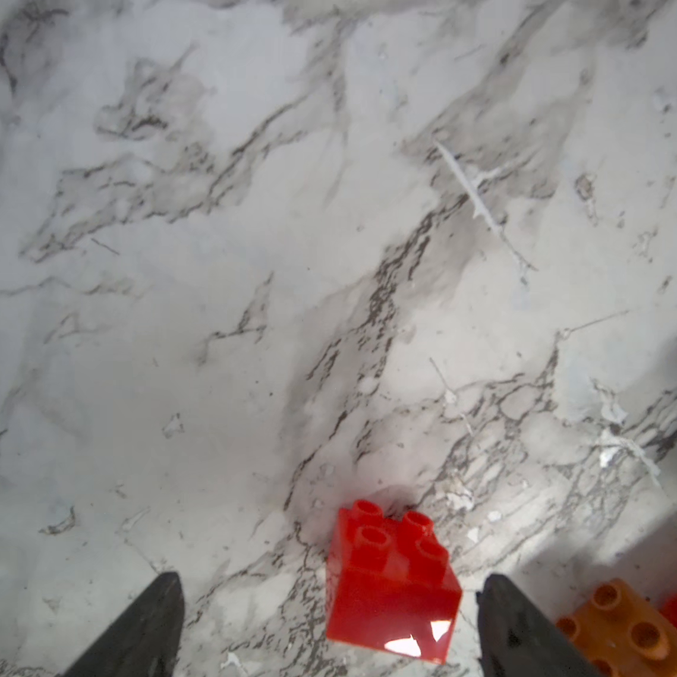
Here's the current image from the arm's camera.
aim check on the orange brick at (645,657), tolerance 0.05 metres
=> no
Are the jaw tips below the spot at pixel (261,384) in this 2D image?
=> yes
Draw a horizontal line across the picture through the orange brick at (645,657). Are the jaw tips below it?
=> no
